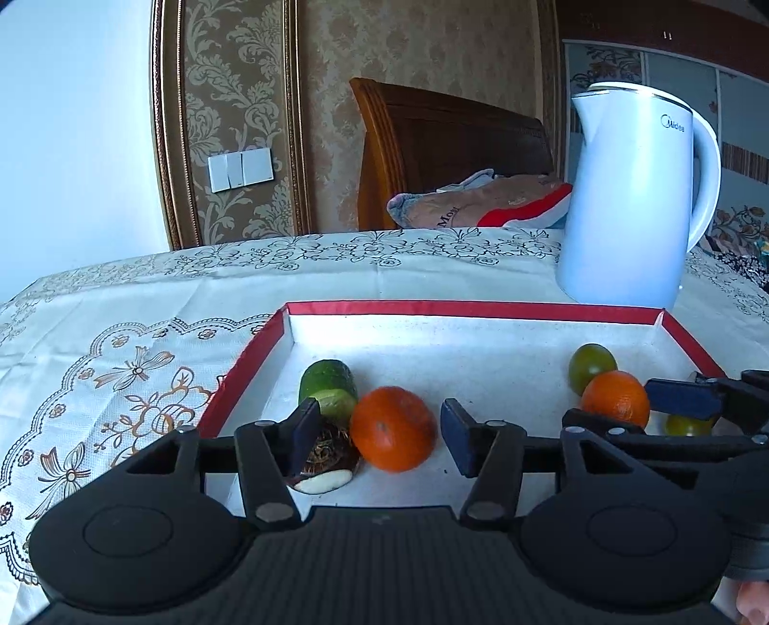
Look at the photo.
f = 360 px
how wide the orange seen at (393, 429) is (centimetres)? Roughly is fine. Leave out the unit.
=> 4
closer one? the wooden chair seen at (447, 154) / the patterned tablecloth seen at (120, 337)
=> patterned tablecloth
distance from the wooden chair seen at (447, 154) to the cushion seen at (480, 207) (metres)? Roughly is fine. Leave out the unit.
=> 0.38
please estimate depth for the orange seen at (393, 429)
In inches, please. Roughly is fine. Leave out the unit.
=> 6
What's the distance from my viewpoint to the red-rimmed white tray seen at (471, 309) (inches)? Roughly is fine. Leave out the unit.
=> 10
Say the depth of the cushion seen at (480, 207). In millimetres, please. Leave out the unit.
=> 1042
